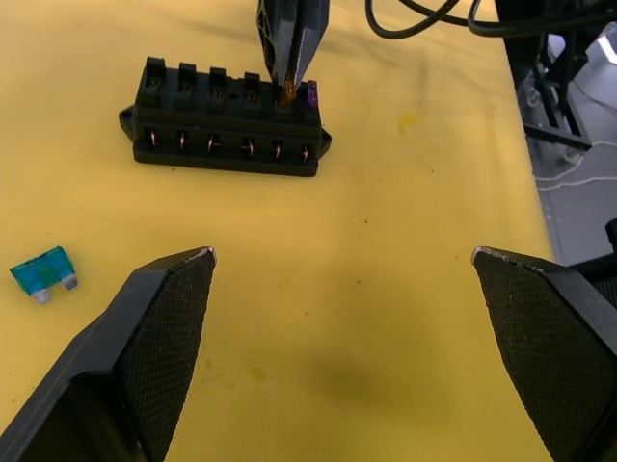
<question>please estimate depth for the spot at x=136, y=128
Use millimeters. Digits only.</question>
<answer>178</answer>
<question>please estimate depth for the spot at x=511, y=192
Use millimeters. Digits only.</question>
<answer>233</answer>
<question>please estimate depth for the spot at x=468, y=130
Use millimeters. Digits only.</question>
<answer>257</answer>
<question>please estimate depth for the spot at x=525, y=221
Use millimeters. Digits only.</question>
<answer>219</answer>
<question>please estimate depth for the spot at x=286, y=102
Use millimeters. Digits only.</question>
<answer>188</answer>
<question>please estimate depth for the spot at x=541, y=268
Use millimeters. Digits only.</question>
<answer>78</answer>
